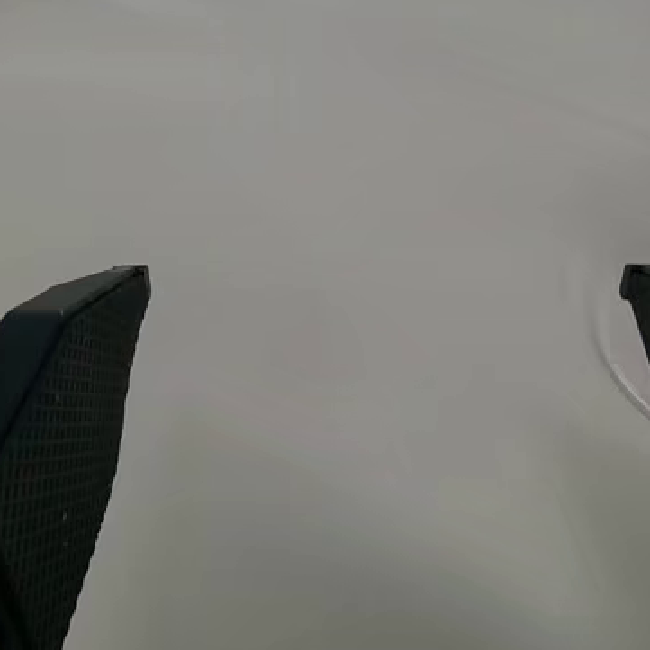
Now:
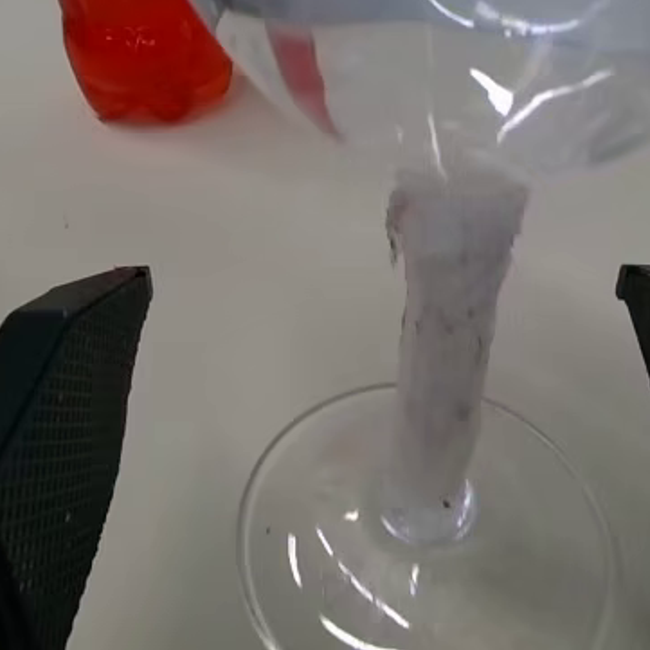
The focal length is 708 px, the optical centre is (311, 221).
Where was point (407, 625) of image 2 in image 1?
hidden
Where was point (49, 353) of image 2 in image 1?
on the gripper
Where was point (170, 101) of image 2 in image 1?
out of view
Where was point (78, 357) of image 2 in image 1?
on the gripper
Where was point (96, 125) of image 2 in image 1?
out of view
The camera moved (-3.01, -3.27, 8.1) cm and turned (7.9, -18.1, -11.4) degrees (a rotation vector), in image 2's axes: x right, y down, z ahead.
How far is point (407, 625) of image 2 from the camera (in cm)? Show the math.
Same point in image 1: hidden, so can't triangulate
Estimated depth ≈ 12.3 cm
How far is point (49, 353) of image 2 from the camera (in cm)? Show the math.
Same point in image 1: it moves with the camera, so can't triangulate
Estimated depth ≈ 6.8 cm
